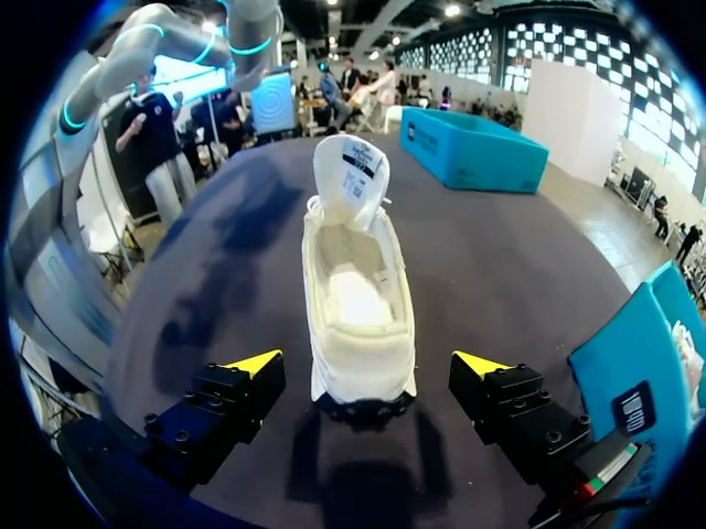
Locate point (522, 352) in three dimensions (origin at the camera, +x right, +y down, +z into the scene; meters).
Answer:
(0.172, 0.091, 0.207)

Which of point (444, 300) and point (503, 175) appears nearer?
point (444, 300)

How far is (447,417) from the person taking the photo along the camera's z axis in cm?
16.9

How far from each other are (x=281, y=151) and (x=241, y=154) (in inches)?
8.47

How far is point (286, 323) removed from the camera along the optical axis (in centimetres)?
23.8

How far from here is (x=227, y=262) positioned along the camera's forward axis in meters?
0.30

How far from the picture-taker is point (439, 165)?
0.48 meters

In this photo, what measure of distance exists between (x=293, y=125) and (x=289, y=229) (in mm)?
3152

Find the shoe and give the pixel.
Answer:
[359, 291]

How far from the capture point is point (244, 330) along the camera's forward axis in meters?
0.23

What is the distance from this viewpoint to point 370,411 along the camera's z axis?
172 mm

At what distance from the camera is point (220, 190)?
50.0cm

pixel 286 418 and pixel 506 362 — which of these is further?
pixel 506 362

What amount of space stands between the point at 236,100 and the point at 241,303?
4.66m

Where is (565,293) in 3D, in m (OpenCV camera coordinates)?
(0.302, 0.035, 0.260)

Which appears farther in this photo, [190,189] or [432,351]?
[190,189]

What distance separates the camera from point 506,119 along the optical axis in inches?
171.81

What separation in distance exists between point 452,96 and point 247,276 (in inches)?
267.65
